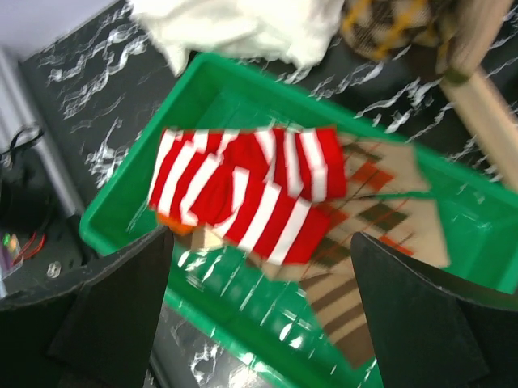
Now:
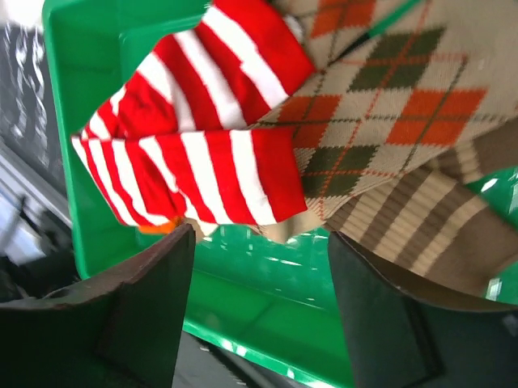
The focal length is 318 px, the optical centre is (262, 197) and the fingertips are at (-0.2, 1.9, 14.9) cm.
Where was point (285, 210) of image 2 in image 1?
[294, 258]
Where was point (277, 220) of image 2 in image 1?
[284, 262]
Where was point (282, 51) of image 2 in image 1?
[336, 178]
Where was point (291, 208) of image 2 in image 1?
[298, 259]
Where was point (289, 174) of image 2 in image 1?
[313, 240]
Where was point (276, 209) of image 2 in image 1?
[290, 255]
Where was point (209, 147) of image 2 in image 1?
[278, 199]
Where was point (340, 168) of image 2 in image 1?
[330, 253]
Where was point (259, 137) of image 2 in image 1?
[313, 212]
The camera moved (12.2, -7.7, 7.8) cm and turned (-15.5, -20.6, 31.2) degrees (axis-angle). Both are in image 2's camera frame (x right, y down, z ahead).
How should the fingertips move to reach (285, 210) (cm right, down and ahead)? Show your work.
Match in image 1: (294, 258)
Lens distortion: small
Without the rotation = (294, 258) rotated by (15.5, 20.6, -31.2) degrees = (421, 115)
Shift in x = 421 - 285 = 136 px
Pixels from centre = 421 - 262 = 159 px
Depth = (focal length · move right - pixels from centre · move ahead) / shift = (318 · 12.2 - 159 · 7.8) / 136 = (3879.6 - 1240.2) / 136 = 2639.4 / 136 = 19.4 cm
Right of the camera = (x - centre x) · depth / focal length = (285 - 262) · 19.4 / 318 = 1.4 cm
Down from the camera = (y - centre y) · depth / focal length = (210 - 197) · 19.4 / 318 = 0.8 cm
Offset = (right, down, depth) - fingertips = (1.4, 0.8, 19.4) - (-0.2, 1.9, 14.9) = (1.6, -1.1, 4.5) cm
Between the fingers? no
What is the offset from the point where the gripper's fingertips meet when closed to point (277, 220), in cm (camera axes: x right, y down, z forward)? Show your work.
Match in image 1: (284, 262)
Lens distortion: small
Without the rotation = (284, 262) rotated by (15.5, 20.6, -31.2) degrees = (412, 125)
Shift in x = 412 - 277 = 135 px
Pixels from centre = 412 - 262 = 150 px
Depth = (focal length · move right - pixels from centre · move ahead) / shift = (318 · 12.2 - 150 · 7.8) / 135 = (3879.6 - 1170) / 135 = 2709.6 / 135 = 20.1 cm
Right of the camera = (x - centre x) · depth / focal length = (277 - 262) · 20.1 / 318 = 0.9 cm
Down from the camera = (y - centre y) · depth / focal length = (220 - 197) · 20.1 / 318 = 1.5 cm
Offset = (right, down, depth) - fingertips = (0.9, 1.5, 20.1) - (-0.2, 1.9, 14.9) = (1.1, -0.4, 5.2) cm
Between the fingers? no
